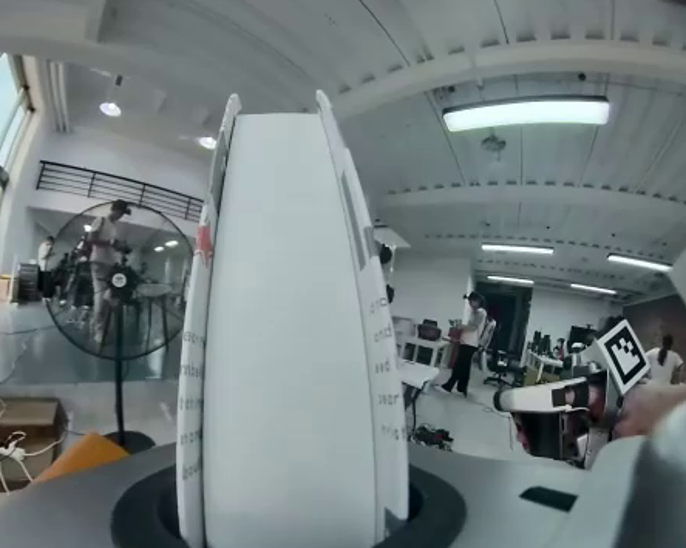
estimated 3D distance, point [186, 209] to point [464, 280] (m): 8.16
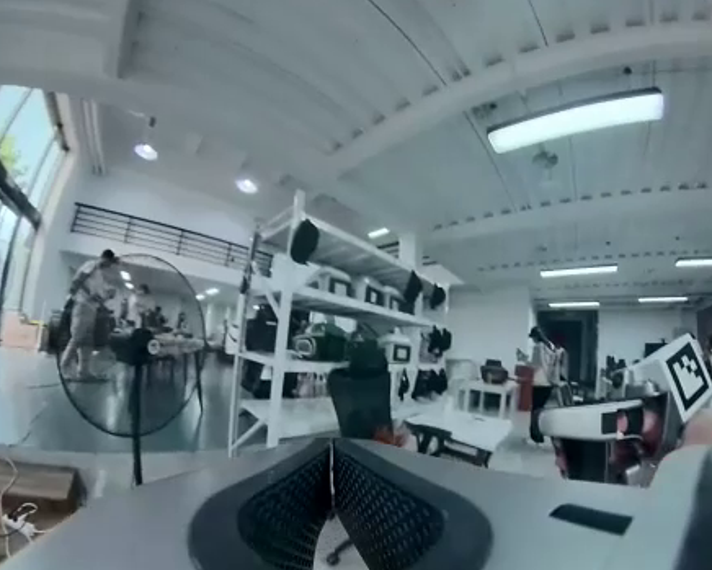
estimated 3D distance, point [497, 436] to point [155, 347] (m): 1.97
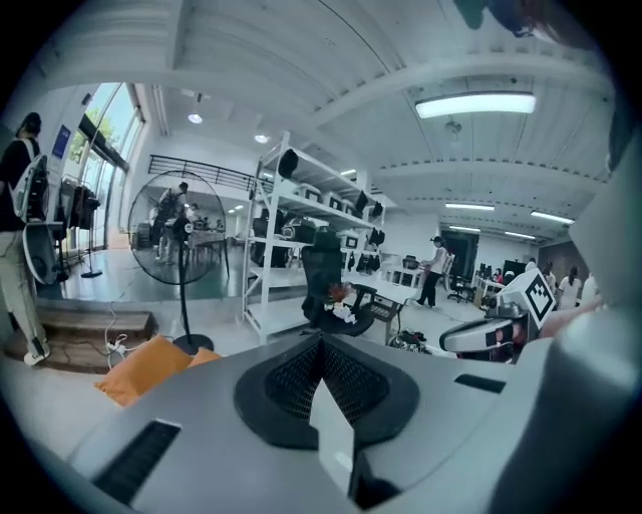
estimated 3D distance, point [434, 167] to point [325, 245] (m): 2.73
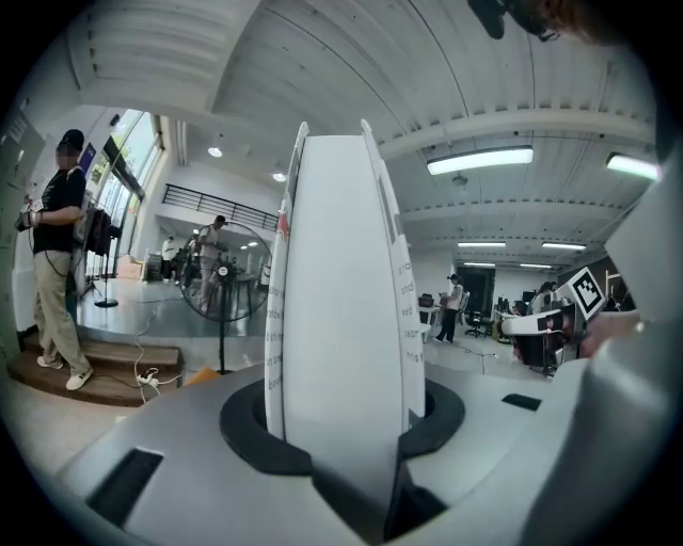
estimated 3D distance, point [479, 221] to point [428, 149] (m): 2.54
